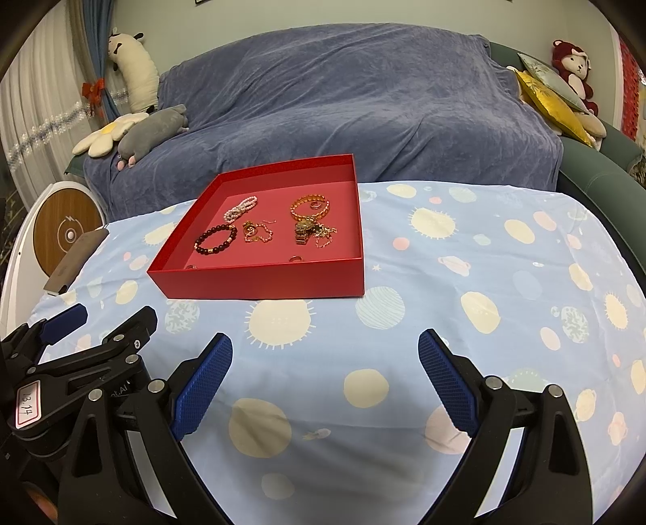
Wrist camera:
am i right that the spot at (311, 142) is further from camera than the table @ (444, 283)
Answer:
Yes
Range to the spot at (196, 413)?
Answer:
6.9cm
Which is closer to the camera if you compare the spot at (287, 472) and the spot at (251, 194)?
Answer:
The spot at (287, 472)
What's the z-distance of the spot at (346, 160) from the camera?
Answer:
36.9cm
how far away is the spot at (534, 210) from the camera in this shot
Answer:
29.5cm
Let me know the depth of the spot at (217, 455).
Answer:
13.7cm
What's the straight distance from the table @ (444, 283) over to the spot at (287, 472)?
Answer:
22.0cm
